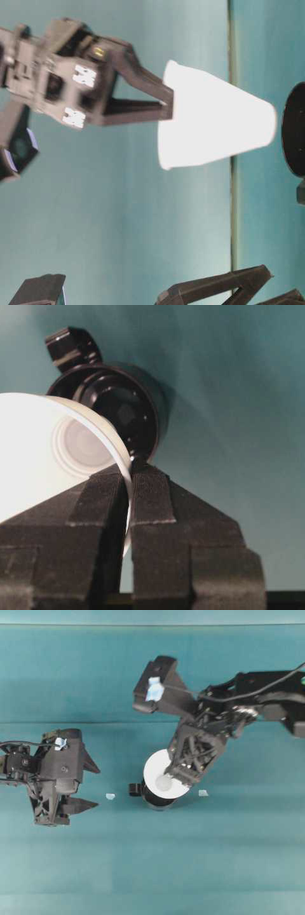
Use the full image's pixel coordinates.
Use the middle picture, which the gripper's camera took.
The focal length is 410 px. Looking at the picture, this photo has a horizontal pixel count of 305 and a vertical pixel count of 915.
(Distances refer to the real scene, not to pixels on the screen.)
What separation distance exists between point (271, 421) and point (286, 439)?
0.017m

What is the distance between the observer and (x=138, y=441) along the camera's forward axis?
0.293m

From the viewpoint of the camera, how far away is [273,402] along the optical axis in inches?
11.31

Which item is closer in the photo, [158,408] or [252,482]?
[158,408]

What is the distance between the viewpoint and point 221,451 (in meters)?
0.302

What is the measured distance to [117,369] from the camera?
237 millimetres

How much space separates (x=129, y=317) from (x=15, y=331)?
0.085 metres

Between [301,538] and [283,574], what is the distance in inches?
1.27

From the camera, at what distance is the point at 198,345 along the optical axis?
28.5 centimetres

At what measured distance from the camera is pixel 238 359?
0.931 ft

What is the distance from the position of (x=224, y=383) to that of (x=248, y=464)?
0.061 m

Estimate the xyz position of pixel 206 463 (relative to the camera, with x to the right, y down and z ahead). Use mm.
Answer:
(40, 4, 306)

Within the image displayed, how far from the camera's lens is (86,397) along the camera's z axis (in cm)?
28.5

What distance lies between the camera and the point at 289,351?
0.910 feet

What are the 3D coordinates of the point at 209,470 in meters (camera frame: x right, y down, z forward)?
(0.043, 0.010, 0.307)
